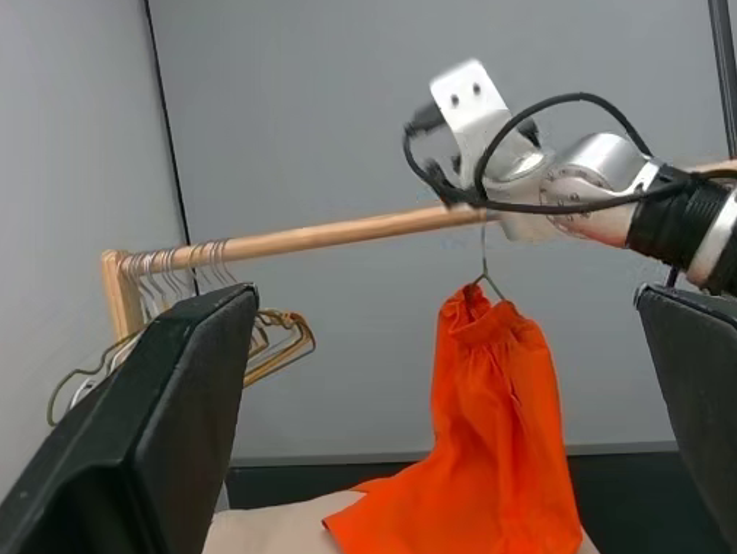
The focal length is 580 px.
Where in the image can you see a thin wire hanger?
(484, 273)

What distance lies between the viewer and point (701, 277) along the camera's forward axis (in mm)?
336

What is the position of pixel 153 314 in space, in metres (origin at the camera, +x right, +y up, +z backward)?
(-0.276, -0.048, -0.748)

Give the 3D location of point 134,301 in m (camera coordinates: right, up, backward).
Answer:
(-0.293, -0.030, -0.732)

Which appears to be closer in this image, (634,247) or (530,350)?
(634,247)

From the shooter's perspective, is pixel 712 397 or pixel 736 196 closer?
pixel 712 397

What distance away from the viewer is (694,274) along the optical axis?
0.340m

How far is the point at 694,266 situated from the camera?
1.108ft

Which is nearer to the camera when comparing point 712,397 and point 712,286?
point 712,397

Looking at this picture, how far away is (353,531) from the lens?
0.570 metres

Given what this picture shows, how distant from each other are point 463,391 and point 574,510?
0.489 feet

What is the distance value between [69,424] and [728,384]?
0.084m

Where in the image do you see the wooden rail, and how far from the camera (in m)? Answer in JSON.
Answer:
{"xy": [334, 232], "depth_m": 0.686}

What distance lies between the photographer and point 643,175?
0.349 m

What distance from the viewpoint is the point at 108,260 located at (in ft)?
2.386

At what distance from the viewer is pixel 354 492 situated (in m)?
0.681

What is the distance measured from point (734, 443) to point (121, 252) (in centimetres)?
75.0

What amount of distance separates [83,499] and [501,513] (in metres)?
0.512

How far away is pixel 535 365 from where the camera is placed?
51.9 centimetres
